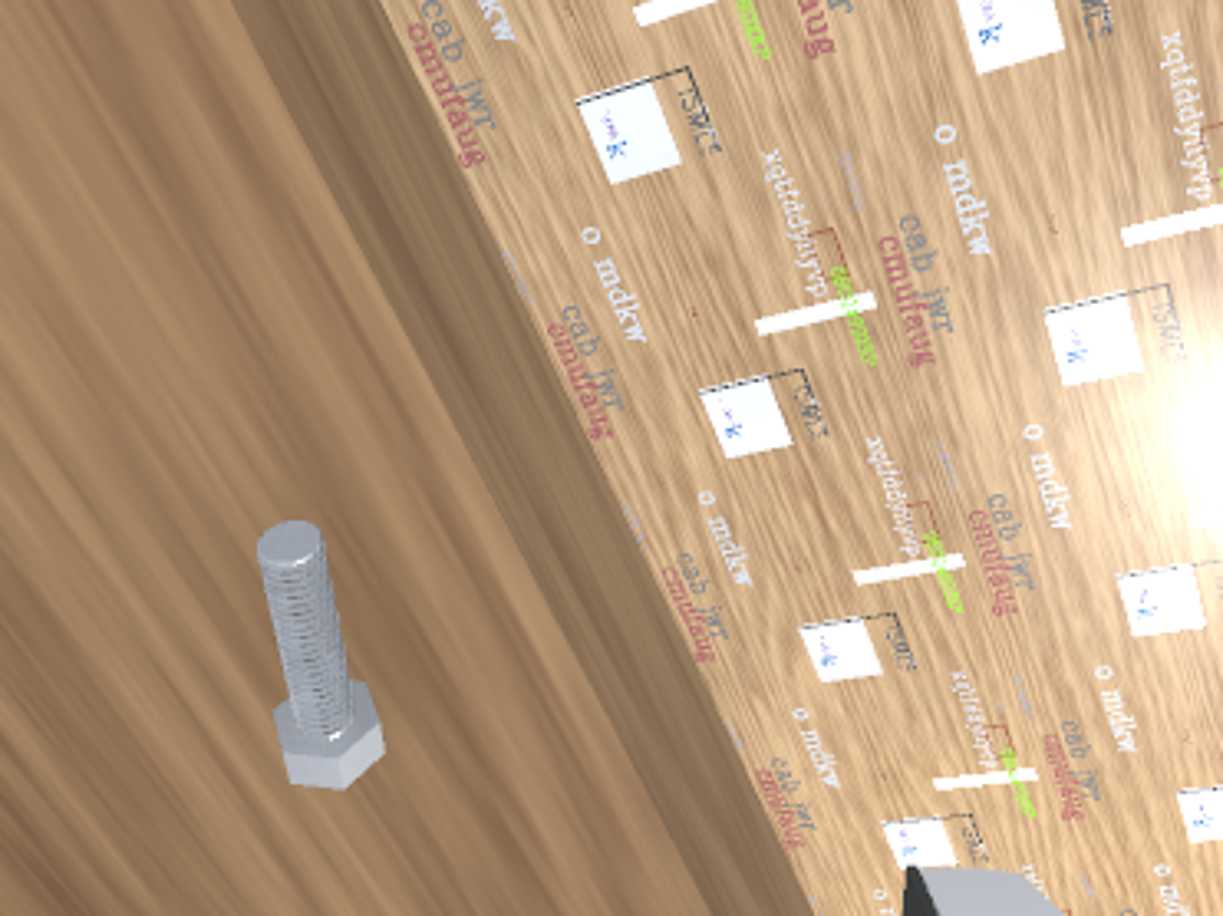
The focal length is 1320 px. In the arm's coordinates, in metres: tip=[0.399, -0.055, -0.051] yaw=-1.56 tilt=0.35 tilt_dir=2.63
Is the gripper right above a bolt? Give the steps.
Bolt: pixel (314, 663)
Where the gripper would land: (473, 618)
Gap right in the picture: about -0.013 m
Gap up in the picture: about -0.001 m
Picture right, in the arm's axes = (cos(yaw), sin(yaw)) = (cos(-1.56), sin(-1.56)) = (0.011, -1.000)
Picture up, in the arm's axes = (-sin(yaw), cos(yaw)) = (1.000, 0.011)
Move = gap right * picture right + gap up * picture up = -0.013 * (0.011, -1.000) + (-0.001) * (1.000, 0.011) = (-0.001, 0.013) m
Goal = tip + move = (0.399, -0.055) + (-0.001, 0.013) = (0.398, -0.042) m
Distance to move = sqrt((-0.001)^2 + 0.013^2) = 0.013 m
Lined up (within 0.02 m)? 0.013 < 0.02, so yes
